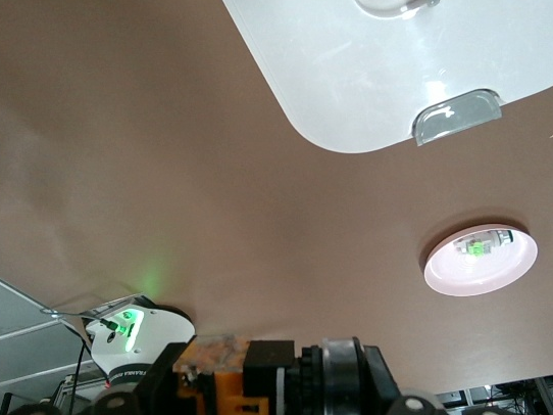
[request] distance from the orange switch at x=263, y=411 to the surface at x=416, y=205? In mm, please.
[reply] 502
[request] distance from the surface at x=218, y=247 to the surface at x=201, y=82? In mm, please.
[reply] 283
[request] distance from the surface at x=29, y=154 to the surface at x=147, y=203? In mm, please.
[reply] 155
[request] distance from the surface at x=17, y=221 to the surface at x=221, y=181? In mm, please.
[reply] 323
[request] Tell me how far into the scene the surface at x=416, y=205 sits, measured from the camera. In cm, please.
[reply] 57.2
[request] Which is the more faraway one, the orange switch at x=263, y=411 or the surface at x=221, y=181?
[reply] surface at x=221, y=181
